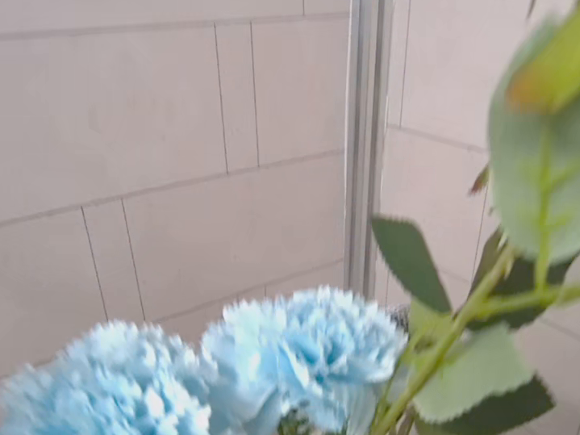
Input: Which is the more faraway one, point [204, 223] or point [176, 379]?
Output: Probably point [204, 223].
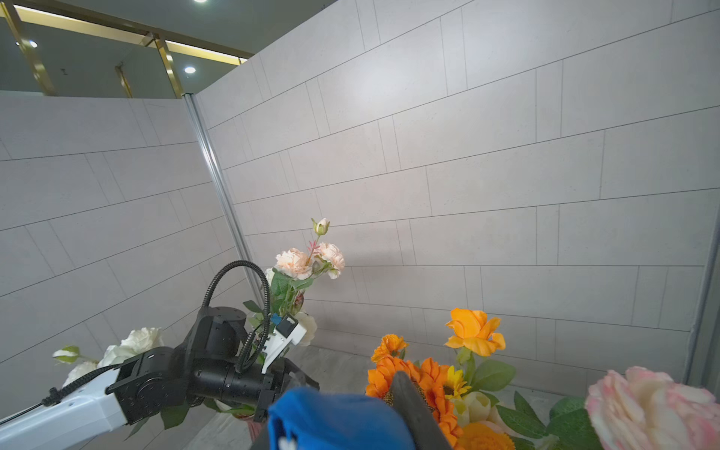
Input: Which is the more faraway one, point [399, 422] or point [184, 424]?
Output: Probably point [184, 424].
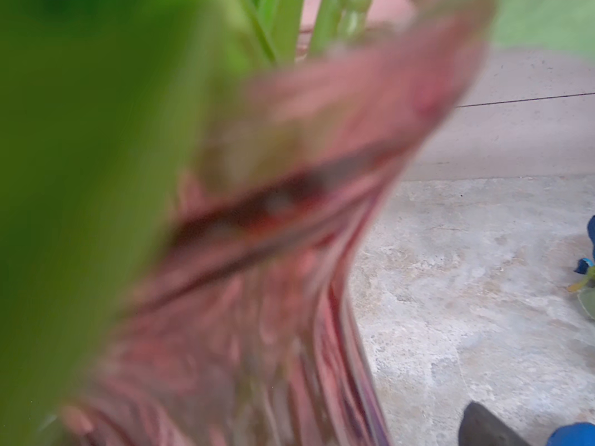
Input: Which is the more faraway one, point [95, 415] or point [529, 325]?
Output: Probably point [529, 325].
